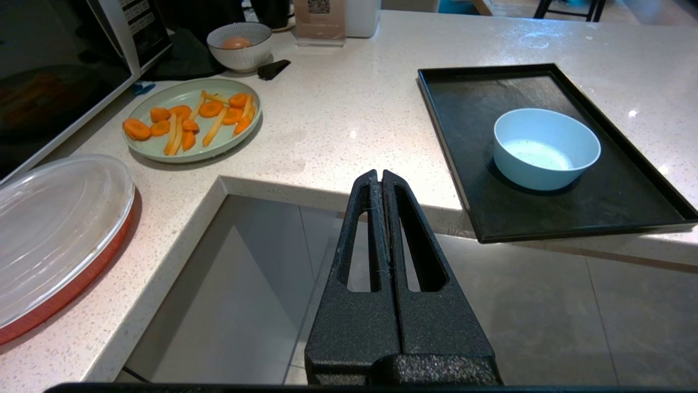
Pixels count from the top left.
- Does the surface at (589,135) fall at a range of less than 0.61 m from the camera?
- yep
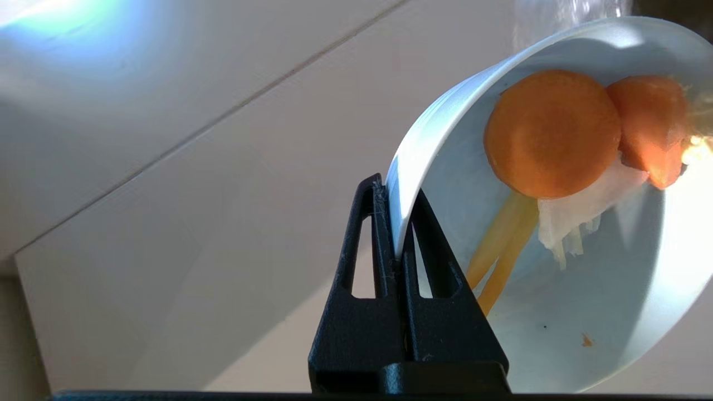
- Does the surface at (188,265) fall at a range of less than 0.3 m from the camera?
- nope
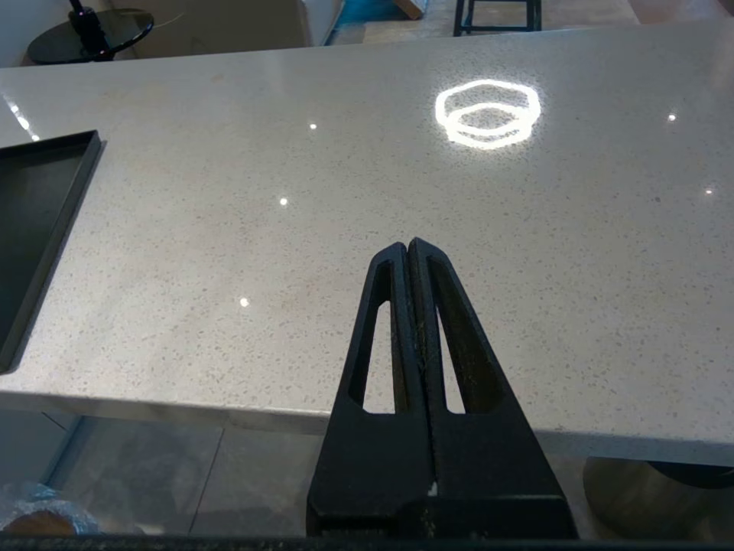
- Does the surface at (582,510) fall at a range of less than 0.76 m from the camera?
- nope
